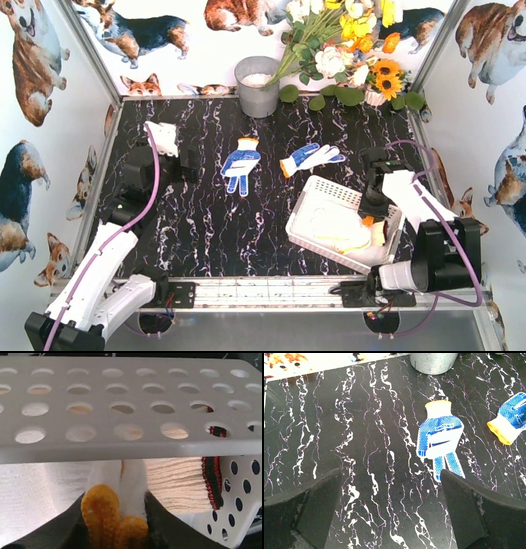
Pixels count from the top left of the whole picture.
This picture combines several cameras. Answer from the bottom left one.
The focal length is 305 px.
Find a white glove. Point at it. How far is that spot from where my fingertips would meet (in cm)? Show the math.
Where the fingertips would meet: at (117, 493), depth ~ 14.9 cm
White glove: at (115, 535), depth ~ 9.2 cm
Forward = object depth - fingertip depth = 9.2 - 14.9 = -5.7 cm
Right of the fingertips ~ 0.0 cm
Down from the fingertips ~ 0.5 cm
Total distance = sqrt(forward**2 + right**2 + down**2) = sqrt((-5.7)**2 + 0.0**2 + 0.5**2) = 5.7 cm
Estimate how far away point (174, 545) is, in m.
0.076
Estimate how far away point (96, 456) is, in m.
0.081
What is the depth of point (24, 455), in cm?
7.8
